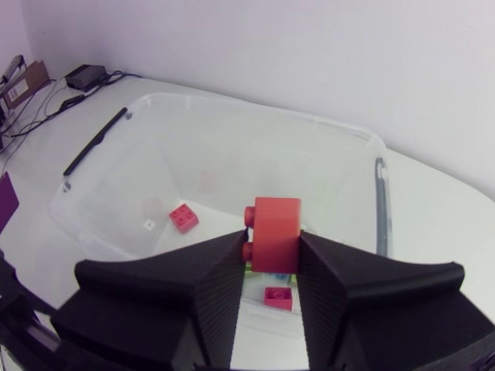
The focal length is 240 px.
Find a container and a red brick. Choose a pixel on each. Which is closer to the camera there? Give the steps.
Container: at (366, 144), depth: about 21.8 cm
Red brick: at (274, 232), depth: about 9.3 cm
Compare the depths: 9.3 < 21.8
Closer to the camera: red brick
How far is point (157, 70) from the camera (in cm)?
62.3
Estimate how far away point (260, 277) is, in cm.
28.7
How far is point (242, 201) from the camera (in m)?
0.329
